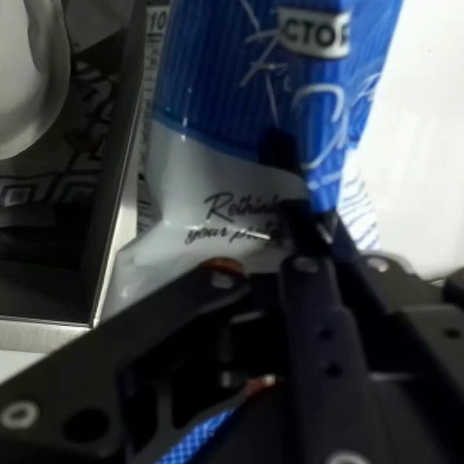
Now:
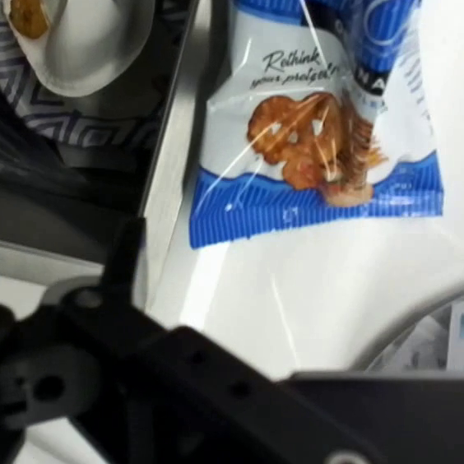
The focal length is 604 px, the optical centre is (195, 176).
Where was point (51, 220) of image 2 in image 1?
[4, 285]
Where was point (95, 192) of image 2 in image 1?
[19, 250]
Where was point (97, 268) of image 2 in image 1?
[67, 325]
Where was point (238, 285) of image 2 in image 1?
hidden
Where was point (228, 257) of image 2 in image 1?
hidden
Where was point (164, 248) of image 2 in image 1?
hidden
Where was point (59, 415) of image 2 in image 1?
on the gripper
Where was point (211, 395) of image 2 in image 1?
on the gripper
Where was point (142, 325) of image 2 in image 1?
on the gripper
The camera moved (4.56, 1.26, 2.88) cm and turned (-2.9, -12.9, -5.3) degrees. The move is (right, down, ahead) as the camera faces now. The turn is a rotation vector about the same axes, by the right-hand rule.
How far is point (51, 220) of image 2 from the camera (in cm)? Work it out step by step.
In image 1: (4, 285)
Lens distortion: small
With the camera's turn undone = (4, 285) rotated by (2.9, 12.9, 5.3) degrees = (139, 238)
Parallax in x = 139 − 51 = 88 px
Pixels from centre = 139 − 195 = -56 px
Depth = (focal length × move right − pixels from centre × move ahead) / parallax = (604 × 4.56 − (-56) × 2.88) / 88 = (2754.24 − (-161.28)) / 88 = 2915.52 / 88 = 33.1 cm
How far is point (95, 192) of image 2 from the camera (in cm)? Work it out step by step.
In image 1: (19, 250)
Lens distortion: small
With the camera's turn undone = (19, 250) rotated by (2.9, 12.9, 5.3) degrees = (156, 207)
Parallax in x = 156 − 95 = 61 px
Pixels from centre = 156 − 195 = -39 px
Depth = (focal length × move right − pixels from centre × move ahead) / parallax = (604 × 4.56 − (-39) × 2.88) / 61 = (2754.24 − (-112.32)) / 61 = 2866.56 / 61 = 47.0 cm
